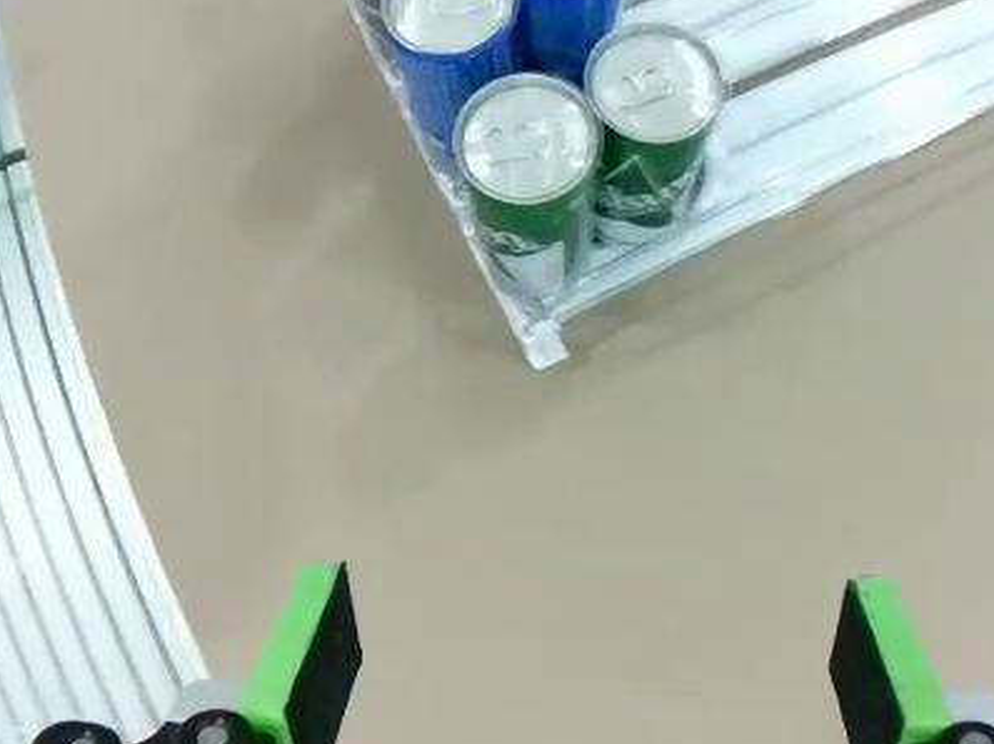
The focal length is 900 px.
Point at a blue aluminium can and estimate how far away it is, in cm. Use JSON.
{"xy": [450, 1], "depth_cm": 33.0}
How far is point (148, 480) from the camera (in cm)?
43.4
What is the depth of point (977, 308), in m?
0.448
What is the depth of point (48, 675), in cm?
53.4
